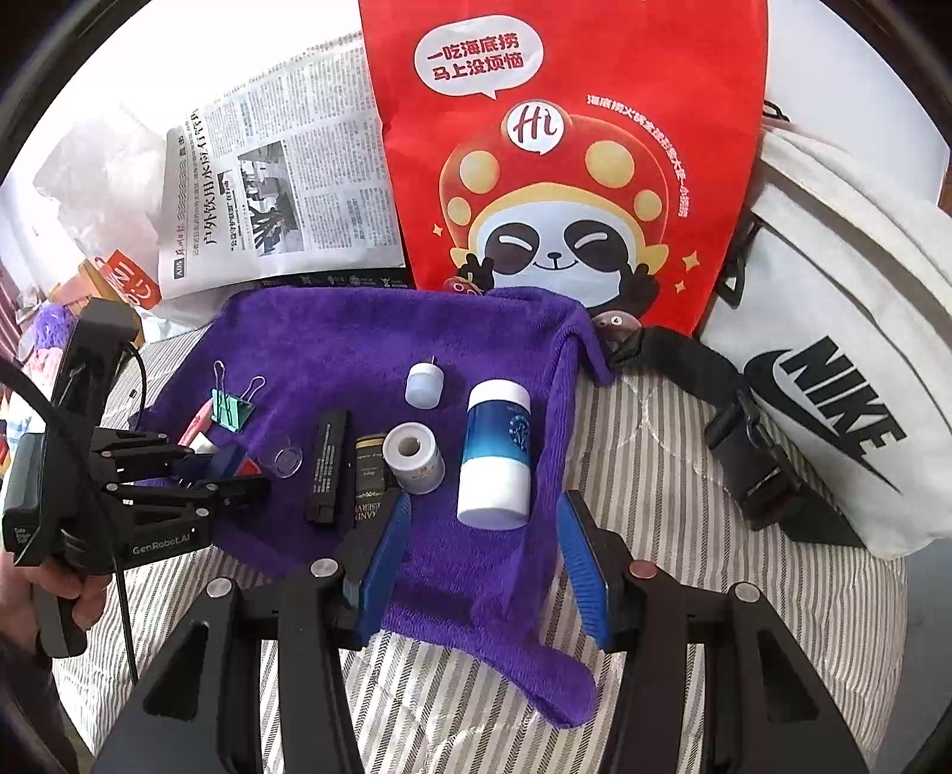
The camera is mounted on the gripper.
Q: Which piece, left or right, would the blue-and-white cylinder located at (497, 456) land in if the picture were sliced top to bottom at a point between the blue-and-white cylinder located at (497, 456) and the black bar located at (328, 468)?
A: right
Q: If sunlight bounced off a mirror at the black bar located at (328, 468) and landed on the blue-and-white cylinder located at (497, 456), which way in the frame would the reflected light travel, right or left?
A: right
